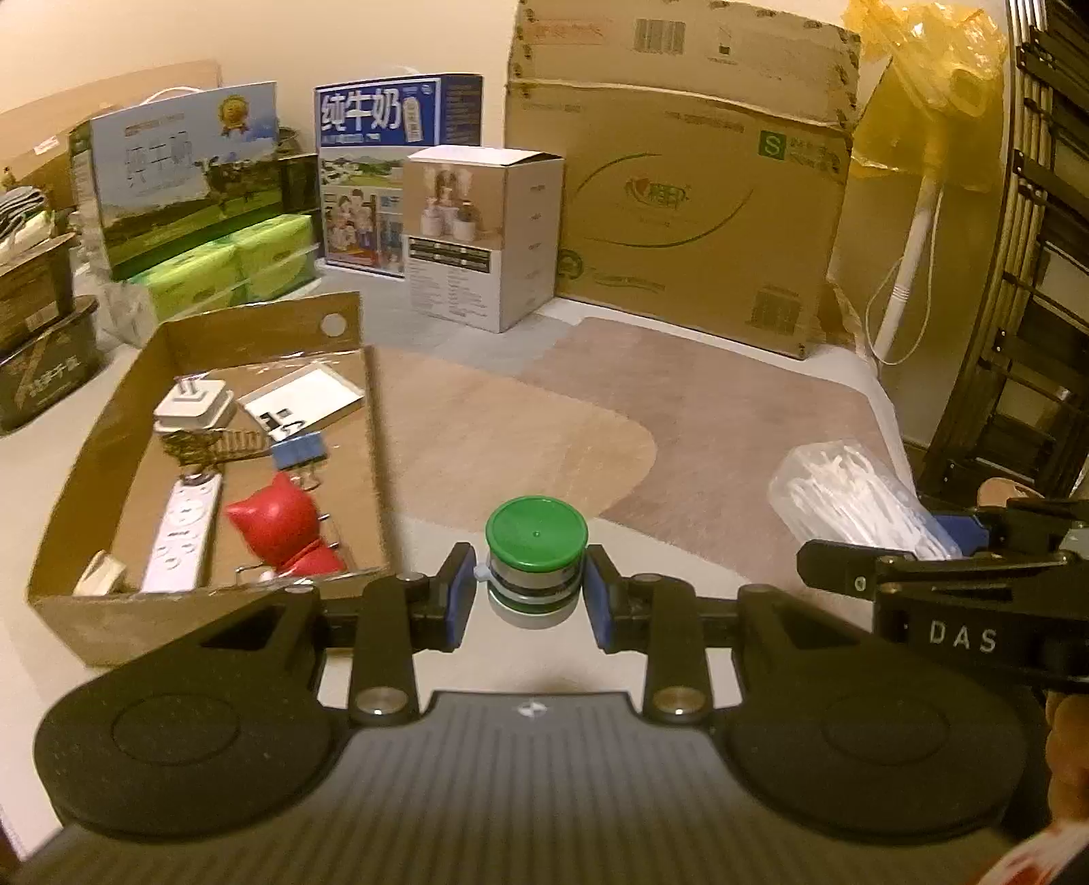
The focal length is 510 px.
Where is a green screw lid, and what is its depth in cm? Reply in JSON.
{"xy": [535, 533], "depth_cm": 14.2}
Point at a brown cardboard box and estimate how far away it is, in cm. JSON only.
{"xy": [701, 210], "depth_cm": 49.3}
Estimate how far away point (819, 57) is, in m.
0.348
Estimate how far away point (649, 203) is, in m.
0.513
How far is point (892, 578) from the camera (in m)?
0.119
